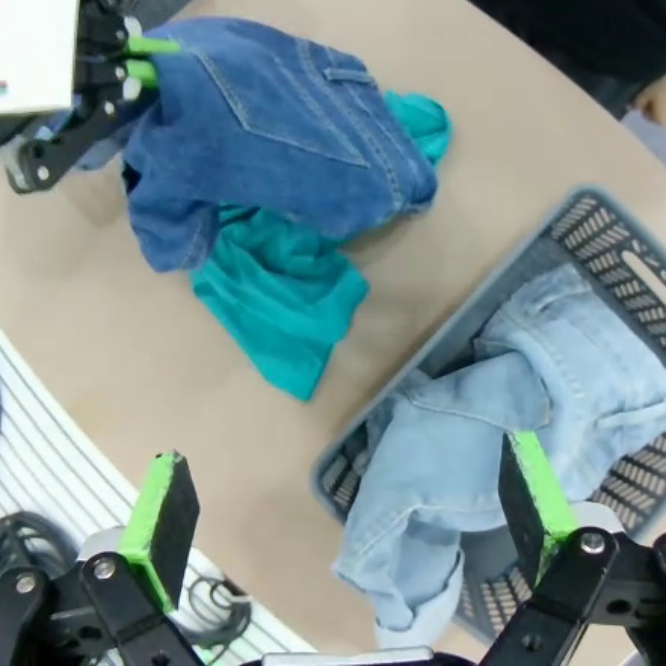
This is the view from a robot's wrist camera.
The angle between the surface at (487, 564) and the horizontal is 7°.
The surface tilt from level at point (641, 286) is 85°.
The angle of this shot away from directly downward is 6°.
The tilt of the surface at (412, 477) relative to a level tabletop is 45°.
